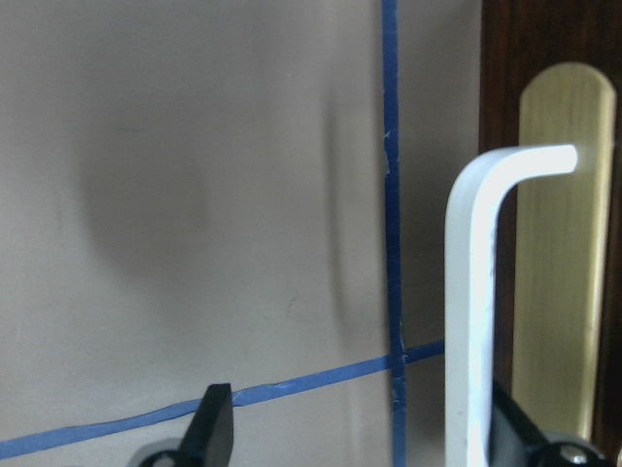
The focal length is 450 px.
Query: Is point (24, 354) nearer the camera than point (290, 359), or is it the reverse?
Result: point (24, 354)
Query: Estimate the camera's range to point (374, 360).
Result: about 0.297 m
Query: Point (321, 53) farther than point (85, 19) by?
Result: about 0.041 m
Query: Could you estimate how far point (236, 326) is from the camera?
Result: about 0.261 m
